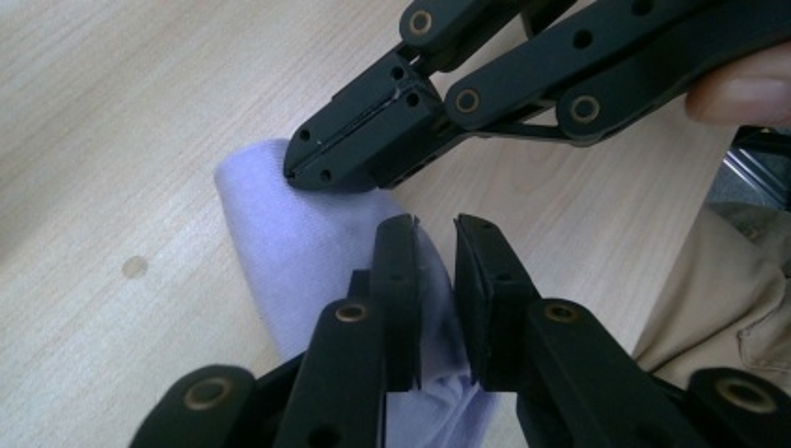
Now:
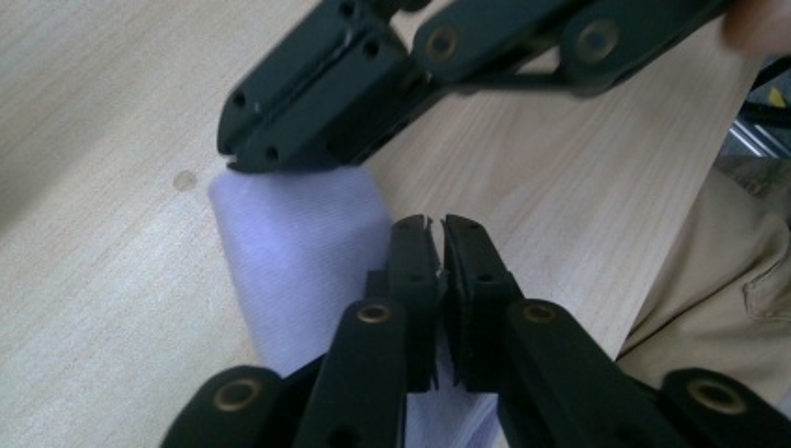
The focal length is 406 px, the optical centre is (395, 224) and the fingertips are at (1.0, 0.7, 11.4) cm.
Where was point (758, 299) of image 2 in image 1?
[752, 346]
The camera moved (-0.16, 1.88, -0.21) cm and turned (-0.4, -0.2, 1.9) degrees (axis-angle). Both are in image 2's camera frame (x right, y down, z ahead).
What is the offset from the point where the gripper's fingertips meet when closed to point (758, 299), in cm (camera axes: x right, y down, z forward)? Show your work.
Match in image 1: (752, 346)
Lens distortion: small
Corrected for the turn = (752, 346) rotated by (0.4, 0.2, -1.9) degrees = (758, 331)
Parallax in y = 331 - 299 = 32 px
Pixels from centre = 331 - 224 = 107 px
Depth = (focal length * move down - pixels from centre * move ahead) / parallax = (406 * 1.88 - 107 * (-0.21)) / 32 = (763.28 - (-22.47)) / 32 = 785.75 / 32 = 24.6 cm
Right of the camera ≈ 22.2 cm
Down from the camera ≈ 4.6 cm
From the fingertips = (right, down, depth) - fingertips = (22.2, 4.6, 24.6) - (1.0, 0.7, 11.4) = (21.2, 3.9, 13.2) cm
Would the fingertips close on that exact spot? no
